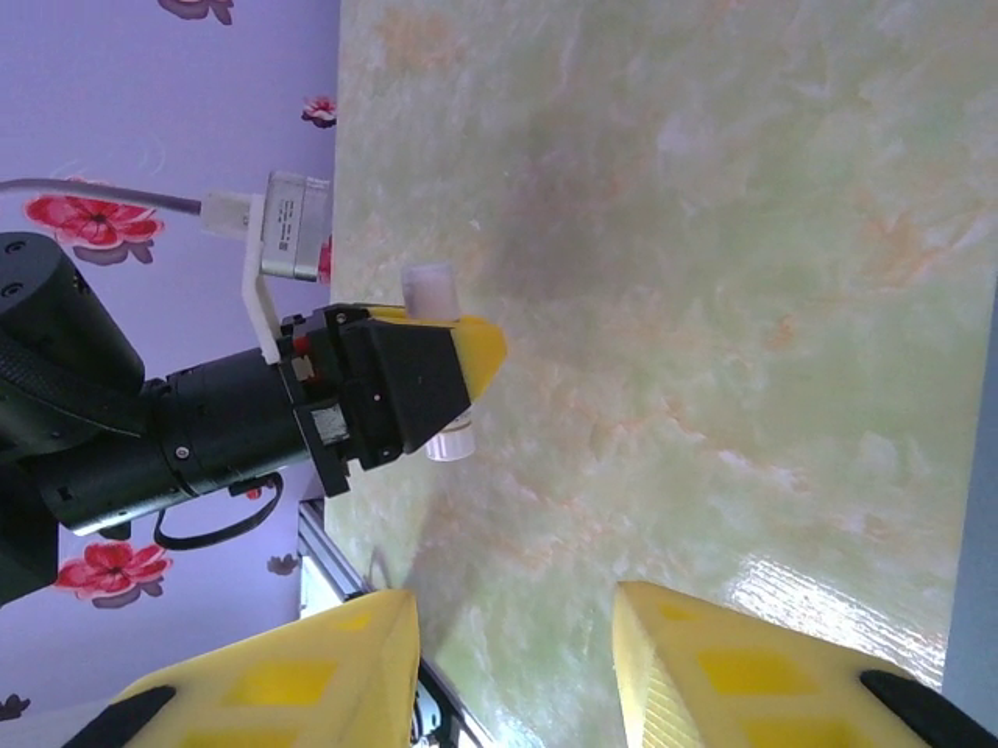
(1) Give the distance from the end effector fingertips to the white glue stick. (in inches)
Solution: I'd put it at 8.3 inches.
